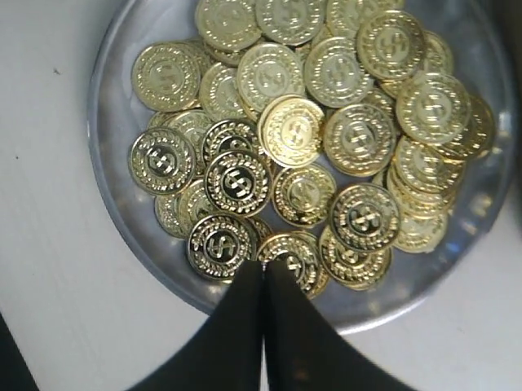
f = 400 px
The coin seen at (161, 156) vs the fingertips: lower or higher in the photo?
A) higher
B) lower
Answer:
A
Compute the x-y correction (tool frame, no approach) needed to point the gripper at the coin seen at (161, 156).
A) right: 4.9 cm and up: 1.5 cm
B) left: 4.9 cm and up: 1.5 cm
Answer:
B
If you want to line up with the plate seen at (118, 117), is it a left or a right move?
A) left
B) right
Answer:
A
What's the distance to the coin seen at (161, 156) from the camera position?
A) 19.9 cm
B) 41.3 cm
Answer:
A
